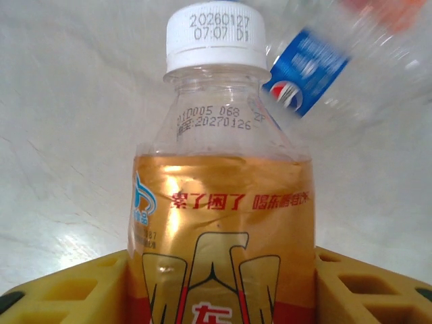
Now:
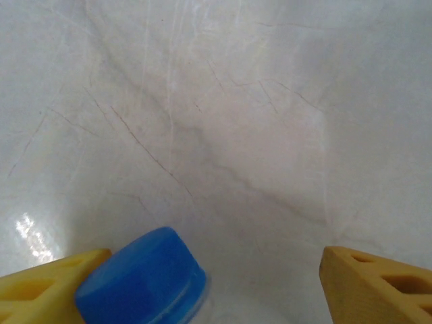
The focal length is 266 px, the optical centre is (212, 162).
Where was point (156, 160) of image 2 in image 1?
[134, 87]
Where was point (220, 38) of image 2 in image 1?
[145, 38]
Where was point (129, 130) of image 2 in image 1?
[122, 80]
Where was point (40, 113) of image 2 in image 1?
[90, 82]
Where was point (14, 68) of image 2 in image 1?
[79, 70]
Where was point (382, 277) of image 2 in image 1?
on the gripper
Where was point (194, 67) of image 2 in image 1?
[139, 51]
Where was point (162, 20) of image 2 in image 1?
[123, 39]
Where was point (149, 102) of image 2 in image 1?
[126, 68]
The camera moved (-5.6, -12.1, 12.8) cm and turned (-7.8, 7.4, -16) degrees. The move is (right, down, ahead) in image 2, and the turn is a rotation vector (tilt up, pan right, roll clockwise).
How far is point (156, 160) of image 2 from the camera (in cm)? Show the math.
In image 1: (134, 87)
Lens distortion: small
Without the rotation = (134, 87) rotated by (7.8, -7.4, 16) degrees = (122, 16)
Parallax in y = 16 - 160 = -144 px
Pixels from centre = 16 - 162 = -146 px
Depth = (focal length * move down - pixels from centre * move ahead) / parallax = (266 * (-12.1) - (-146) * 12.8) / (-144) = (-3218.6 - (-1868.8)) / (-144) = -1349.8 / (-144) = 9.4 cm
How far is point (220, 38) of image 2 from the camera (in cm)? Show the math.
In image 1: (145, 38)
Lens distortion: small
Without the rotation = (145, 38) rotated by (7.8, -7.4, 16) degrees = (148, -35)
Parallax in y = -35 - 38 = -73 px
Pixels from centre = -35 - 162 = -197 px
Depth = (focal length * move down - pixels from centre * move ahead) / parallax = (266 * (-12.1) - (-197) * 12.8) / (-73) = (-3218.6 - (-2521.6)) / (-73) = -697 / (-73) = 9.5 cm
